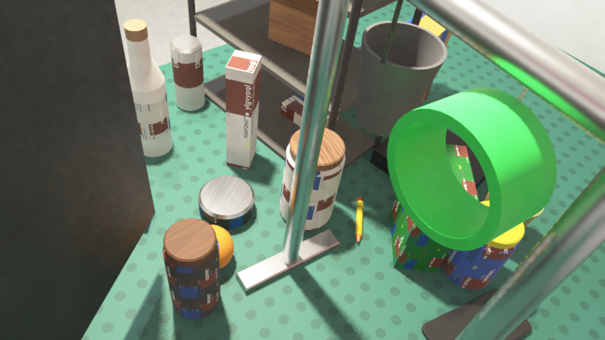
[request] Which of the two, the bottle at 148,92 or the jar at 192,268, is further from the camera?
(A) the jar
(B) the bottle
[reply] (B) the bottle
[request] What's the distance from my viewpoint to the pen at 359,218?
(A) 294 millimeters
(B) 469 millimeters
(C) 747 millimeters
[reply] (C) 747 millimeters
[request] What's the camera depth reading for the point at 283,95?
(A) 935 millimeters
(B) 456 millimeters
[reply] (A) 935 millimeters
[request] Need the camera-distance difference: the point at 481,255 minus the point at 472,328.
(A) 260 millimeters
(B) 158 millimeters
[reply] (A) 260 millimeters
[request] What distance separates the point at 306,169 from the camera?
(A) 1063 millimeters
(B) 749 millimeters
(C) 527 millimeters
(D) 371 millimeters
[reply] (C) 527 millimeters
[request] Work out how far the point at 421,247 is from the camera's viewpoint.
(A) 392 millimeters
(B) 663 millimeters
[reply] (B) 663 millimeters
